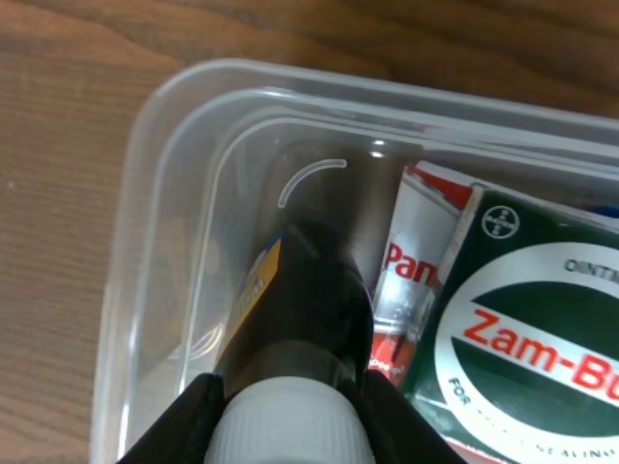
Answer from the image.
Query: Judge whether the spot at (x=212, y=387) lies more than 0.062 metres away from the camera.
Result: Yep.
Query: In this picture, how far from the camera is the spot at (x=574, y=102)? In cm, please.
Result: It's 16.3 centimetres away.
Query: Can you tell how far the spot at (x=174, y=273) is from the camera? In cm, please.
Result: It's roughly 18.1 centimetres from the lens.
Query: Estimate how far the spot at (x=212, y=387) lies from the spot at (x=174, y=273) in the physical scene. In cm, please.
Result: Best guess: 10.3 centimetres.
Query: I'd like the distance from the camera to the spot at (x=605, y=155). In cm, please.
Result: Estimated at 16.7 centimetres.
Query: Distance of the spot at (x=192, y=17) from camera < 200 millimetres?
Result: Yep.
